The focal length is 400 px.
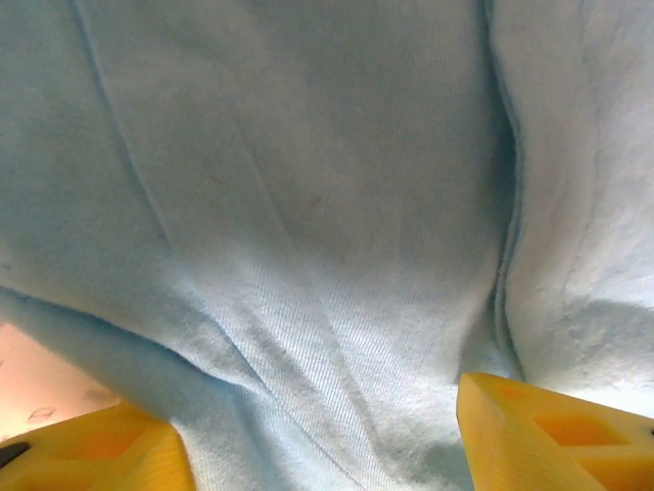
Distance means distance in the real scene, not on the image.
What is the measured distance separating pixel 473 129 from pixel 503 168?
1.0 centimetres

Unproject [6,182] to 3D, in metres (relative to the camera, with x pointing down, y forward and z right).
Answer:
(-0.011, 0.065, -0.054)

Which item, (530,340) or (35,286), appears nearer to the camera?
(35,286)

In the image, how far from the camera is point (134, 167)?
0.07 m

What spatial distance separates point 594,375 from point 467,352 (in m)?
0.03

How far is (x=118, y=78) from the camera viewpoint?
0.208 ft

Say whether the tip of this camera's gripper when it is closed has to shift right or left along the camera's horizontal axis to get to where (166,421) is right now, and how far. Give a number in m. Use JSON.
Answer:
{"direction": "left", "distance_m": 0.031}

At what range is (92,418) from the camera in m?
0.07

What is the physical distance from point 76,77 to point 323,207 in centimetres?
4.6

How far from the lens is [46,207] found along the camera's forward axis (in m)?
0.07

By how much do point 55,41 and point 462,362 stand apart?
100 mm

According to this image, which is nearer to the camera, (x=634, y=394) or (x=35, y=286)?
(x=35, y=286)

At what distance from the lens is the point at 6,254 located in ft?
0.22

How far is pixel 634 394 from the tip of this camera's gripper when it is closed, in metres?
0.07

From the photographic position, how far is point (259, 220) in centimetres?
7.2

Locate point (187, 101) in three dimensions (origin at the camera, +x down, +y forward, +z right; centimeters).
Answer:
(-2.4, 6.6, -2.4)

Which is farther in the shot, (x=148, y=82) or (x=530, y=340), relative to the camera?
(x=530, y=340)

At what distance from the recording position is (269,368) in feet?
0.27

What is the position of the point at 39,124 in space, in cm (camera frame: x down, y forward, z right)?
(-2.0, 6.5, -4.8)

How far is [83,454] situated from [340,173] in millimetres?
64

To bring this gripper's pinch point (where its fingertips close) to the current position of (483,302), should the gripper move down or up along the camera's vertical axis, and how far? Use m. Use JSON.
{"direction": "up", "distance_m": 0.022}

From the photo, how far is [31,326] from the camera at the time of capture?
73mm

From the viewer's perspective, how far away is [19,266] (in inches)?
2.67

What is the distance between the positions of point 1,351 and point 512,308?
102 millimetres

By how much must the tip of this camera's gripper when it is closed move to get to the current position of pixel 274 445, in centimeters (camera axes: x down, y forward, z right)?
(1.3, 0.0, -1.5)
